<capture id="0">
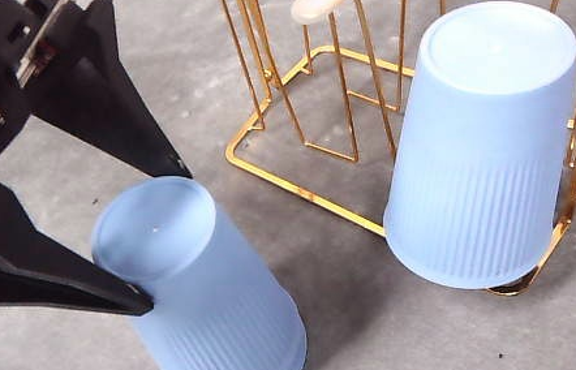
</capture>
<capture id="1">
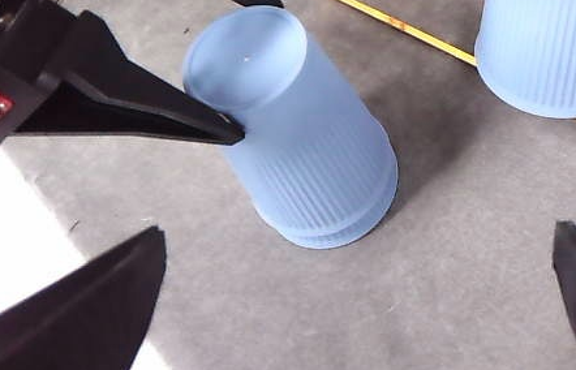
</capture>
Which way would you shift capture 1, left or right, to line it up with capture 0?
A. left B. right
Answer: A
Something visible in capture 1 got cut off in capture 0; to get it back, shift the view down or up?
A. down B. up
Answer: A
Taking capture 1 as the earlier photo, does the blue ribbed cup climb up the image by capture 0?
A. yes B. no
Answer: B
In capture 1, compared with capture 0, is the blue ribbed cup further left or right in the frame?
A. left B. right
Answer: B
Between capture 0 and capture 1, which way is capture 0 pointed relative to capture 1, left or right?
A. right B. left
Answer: A
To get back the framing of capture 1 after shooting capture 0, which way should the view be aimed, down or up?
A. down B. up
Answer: A
